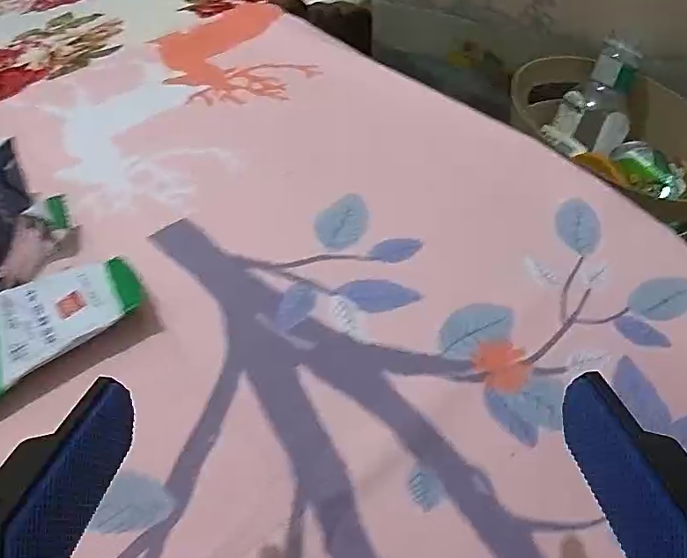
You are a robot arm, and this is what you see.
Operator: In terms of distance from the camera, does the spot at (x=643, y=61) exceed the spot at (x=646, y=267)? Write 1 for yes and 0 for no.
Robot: 1
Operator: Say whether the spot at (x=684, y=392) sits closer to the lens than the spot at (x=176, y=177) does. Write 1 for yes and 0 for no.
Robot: 1
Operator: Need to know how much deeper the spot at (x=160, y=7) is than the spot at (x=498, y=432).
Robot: Approximately 434 millimetres
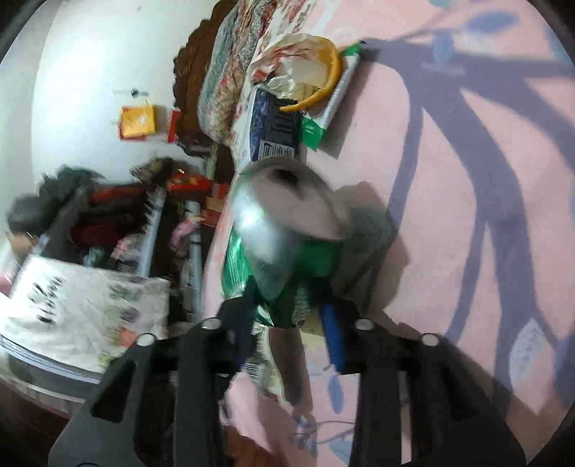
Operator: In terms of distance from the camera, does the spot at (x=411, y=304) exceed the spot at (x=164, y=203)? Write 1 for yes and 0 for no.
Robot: 0
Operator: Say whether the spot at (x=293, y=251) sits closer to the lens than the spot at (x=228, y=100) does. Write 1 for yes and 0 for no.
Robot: 1
